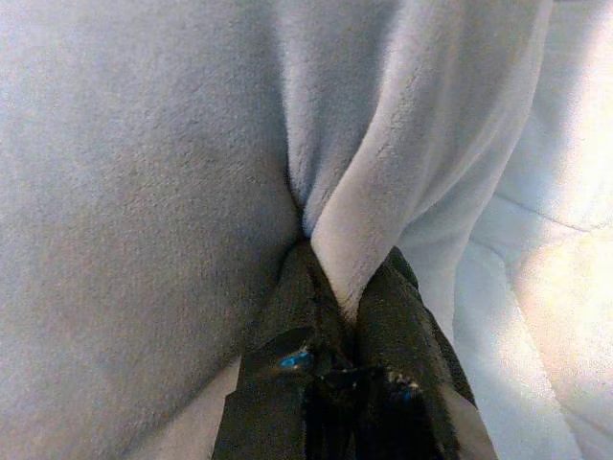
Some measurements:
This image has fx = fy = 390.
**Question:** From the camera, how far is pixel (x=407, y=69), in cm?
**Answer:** 6.9 cm

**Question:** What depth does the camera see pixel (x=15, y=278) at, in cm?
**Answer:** 7.2 cm

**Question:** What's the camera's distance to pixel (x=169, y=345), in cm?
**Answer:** 7.9 cm

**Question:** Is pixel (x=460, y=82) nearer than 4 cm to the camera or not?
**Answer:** no

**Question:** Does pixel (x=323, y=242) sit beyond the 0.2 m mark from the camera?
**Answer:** no

